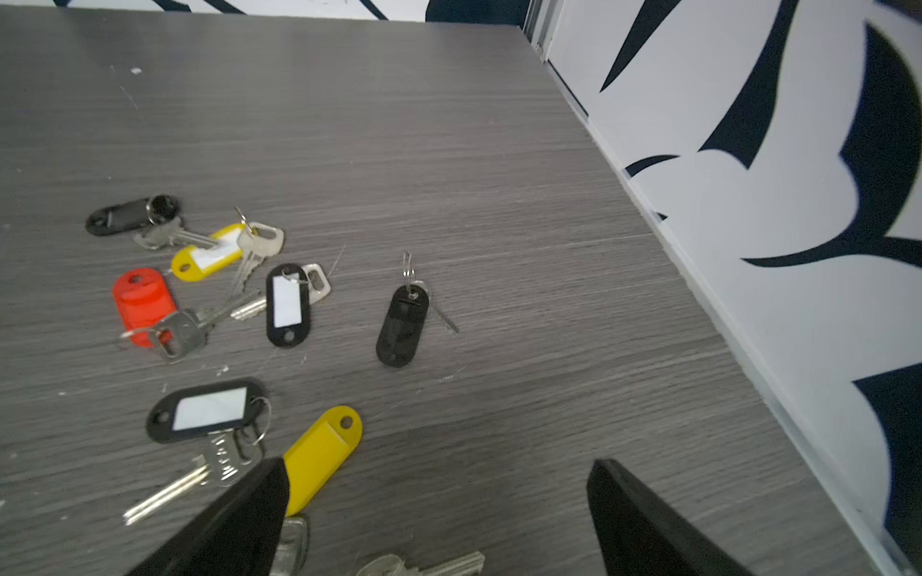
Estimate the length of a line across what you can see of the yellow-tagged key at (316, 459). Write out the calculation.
Physical span ≈ 2.2 cm
Edge pixels: (296, 442), (333, 474)
Apparent span = √((333 - 296)² + (474 - 442)²) = 49 px
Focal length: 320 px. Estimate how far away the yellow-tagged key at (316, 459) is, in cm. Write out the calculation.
Depth = focal length × physical span / apparent span = 320 × 2.2 / 49 = 14.4 cm
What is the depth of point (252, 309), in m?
0.183
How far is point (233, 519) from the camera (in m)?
0.067
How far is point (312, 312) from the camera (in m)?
0.187
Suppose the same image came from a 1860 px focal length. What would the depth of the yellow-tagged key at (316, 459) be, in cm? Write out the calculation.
Depth = focal length × physical span / apparent span = 1860 × 2.2 / 49 = 83.5 cm
